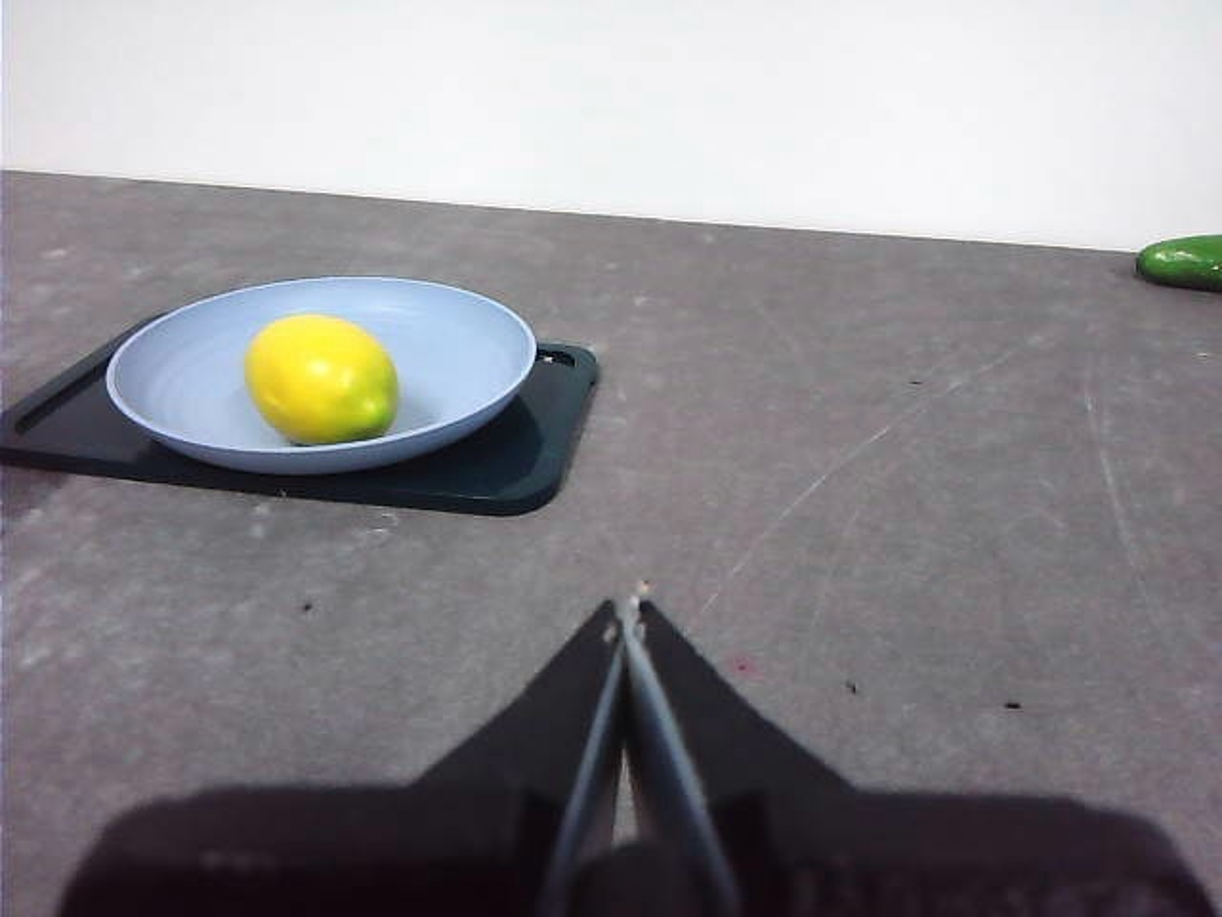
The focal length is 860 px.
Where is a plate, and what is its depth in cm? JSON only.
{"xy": [461, 352], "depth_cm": 47.4}
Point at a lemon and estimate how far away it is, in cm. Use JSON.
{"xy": [319, 373], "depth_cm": 36.7}
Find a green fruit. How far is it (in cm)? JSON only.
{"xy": [1177, 262], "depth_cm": 64.0}
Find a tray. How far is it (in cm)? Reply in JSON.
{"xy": [506, 469], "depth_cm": 39.5}
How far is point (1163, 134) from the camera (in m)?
0.676
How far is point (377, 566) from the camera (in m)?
0.342
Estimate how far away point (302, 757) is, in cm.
26.4
